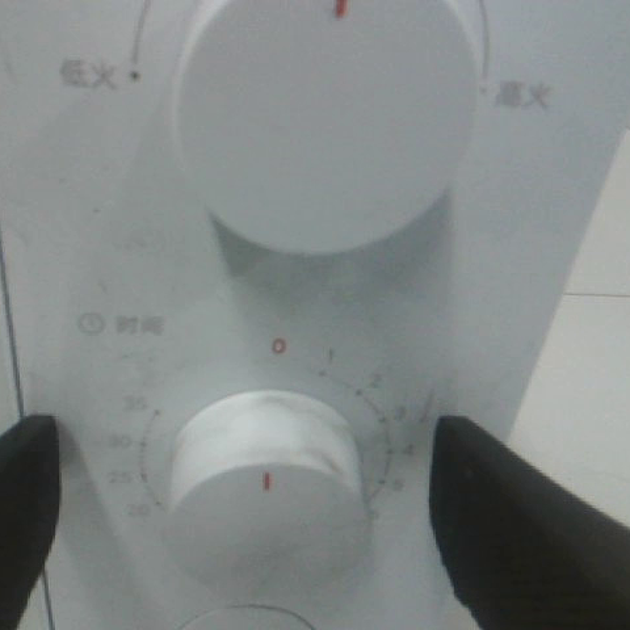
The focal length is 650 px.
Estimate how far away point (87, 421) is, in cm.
12.3
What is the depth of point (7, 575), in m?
0.09
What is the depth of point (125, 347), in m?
0.12
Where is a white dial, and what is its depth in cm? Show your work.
Pixel: (322, 121)
Opposite edges: (173, 126), (471, 126)
Size in the image = 471 - 173 = 298 px
Physical size: about 3.6 cm
Distance = focal length * physical size / size in the image = 650 * 3.6 / 298 = 7.9 cm
